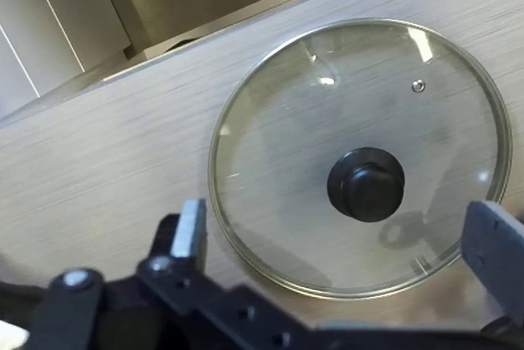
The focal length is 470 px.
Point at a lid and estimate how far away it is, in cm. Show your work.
Position in the image: (359, 148)
Opposite edges: (270, 278), (444, 38)
Size in the image = sqrt((444 - 270)**2 + (278 - 38)**2) = 296 px
Actual size ~ 25.1 cm
Distance from the camera = focal length * actual size / size in the image = 470 * 25.1 / 296 = 39.9 cm
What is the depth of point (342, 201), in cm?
36.4
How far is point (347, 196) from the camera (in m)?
0.36
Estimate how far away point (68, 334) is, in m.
0.09
